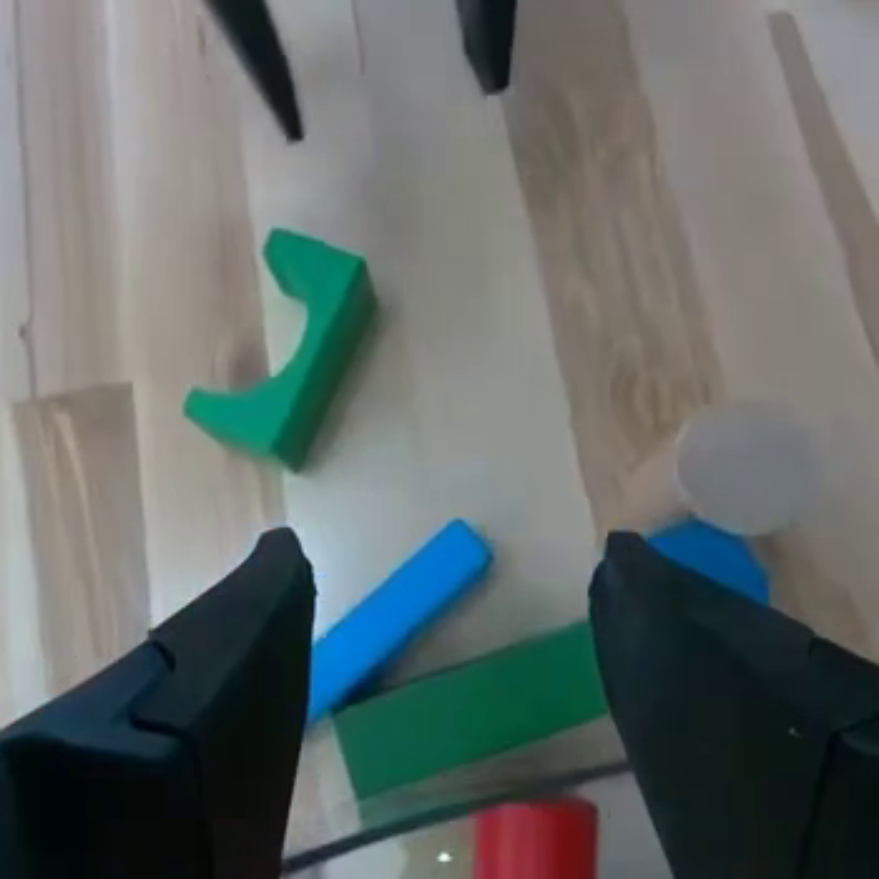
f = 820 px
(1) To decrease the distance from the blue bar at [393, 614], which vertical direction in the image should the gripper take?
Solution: down
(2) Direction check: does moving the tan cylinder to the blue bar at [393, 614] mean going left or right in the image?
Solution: left
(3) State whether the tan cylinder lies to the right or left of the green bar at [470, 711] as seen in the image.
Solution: right
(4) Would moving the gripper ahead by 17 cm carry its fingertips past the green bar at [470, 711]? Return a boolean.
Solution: true
